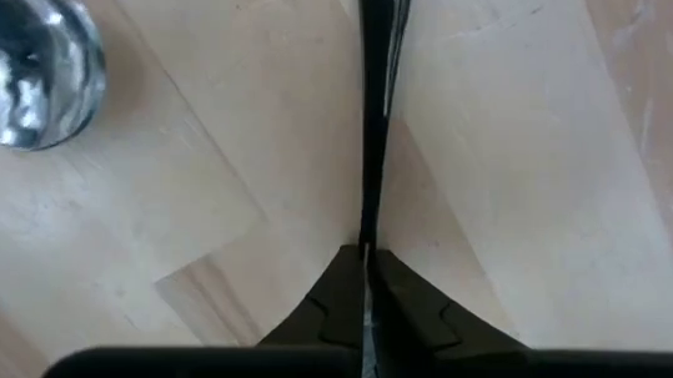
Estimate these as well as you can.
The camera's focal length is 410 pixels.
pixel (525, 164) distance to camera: 0.10 metres
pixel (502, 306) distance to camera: 0.11 metres
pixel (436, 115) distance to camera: 0.10 metres
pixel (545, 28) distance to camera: 0.09 metres
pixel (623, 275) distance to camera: 0.11 metres
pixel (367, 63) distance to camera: 0.09 metres
